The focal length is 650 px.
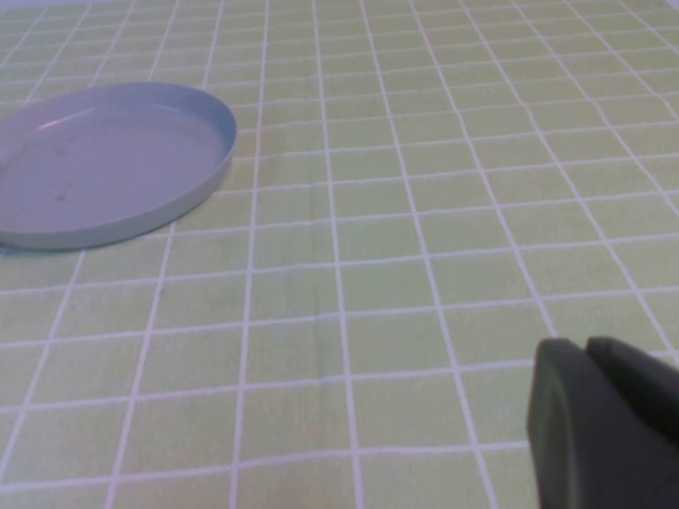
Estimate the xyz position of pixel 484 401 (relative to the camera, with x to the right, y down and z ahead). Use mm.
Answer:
(64, 65, 286)

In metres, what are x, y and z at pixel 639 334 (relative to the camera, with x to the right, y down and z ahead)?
(0.143, 0.038, 0.312)

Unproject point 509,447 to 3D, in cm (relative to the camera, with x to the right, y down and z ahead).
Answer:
(7.0, 8.0, 26.8)

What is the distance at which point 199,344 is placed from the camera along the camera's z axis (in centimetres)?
32.4

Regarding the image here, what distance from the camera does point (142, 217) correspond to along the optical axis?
388 mm

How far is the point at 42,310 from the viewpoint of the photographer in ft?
1.15

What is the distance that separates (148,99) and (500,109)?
27.7 centimetres

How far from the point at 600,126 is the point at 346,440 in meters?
0.31

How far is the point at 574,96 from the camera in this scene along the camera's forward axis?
500 mm

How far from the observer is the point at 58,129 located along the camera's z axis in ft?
1.66

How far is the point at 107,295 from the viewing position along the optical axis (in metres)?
0.36

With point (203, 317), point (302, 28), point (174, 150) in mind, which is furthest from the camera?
point (302, 28)

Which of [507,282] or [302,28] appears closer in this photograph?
[507,282]

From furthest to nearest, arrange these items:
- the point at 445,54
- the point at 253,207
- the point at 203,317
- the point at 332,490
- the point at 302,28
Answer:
the point at 302,28 > the point at 445,54 > the point at 253,207 > the point at 203,317 > the point at 332,490

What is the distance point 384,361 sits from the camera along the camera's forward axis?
1.008ft

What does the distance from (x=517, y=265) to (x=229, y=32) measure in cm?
42.2

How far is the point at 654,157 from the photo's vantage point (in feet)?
1.40

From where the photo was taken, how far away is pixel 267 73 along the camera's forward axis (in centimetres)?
57.1

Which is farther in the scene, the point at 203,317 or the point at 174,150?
the point at 174,150

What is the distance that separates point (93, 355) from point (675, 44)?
20.63 inches

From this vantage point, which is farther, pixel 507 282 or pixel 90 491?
pixel 507 282

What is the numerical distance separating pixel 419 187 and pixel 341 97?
0.471 ft
